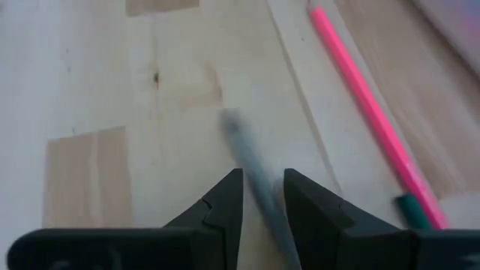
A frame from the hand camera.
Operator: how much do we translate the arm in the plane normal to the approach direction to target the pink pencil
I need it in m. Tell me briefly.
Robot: 0.068 m to the right and 0.003 m up, roughly.
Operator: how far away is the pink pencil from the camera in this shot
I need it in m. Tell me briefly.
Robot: Somewhere near 0.119 m.
